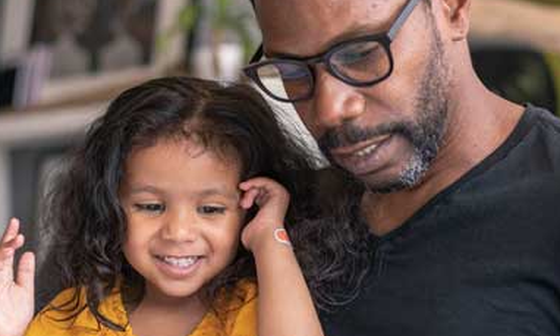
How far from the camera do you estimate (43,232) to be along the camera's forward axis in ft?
5.64

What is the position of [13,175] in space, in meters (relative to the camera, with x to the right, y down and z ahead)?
(-1.14, 0.03, 4.75)

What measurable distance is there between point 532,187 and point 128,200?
0.57 meters

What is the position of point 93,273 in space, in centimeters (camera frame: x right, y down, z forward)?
(-26, 15, 153)

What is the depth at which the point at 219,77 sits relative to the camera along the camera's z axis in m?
3.48

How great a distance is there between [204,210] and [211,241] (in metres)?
0.04

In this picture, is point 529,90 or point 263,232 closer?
point 263,232

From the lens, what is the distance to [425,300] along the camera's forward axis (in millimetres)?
1204

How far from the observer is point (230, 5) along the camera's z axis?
3.86 metres

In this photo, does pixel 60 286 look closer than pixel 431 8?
No

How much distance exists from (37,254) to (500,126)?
2.78 feet

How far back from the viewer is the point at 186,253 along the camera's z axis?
1.42m

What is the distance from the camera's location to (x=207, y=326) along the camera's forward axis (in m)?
1.45

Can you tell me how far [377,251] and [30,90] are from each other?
132 inches

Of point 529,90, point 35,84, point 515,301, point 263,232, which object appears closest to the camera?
point 515,301

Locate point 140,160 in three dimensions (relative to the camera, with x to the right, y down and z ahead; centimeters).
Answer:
(-19, -1, 147)

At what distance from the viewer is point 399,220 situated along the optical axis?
1311 mm

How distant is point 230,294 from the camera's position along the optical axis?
4.81 ft

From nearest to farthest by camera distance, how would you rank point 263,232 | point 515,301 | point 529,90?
1. point 515,301
2. point 263,232
3. point 529,90

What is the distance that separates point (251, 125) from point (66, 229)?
0.32 m

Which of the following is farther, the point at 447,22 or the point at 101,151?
the point at 101,151

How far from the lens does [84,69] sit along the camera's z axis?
437 centimetres

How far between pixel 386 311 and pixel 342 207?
204mm
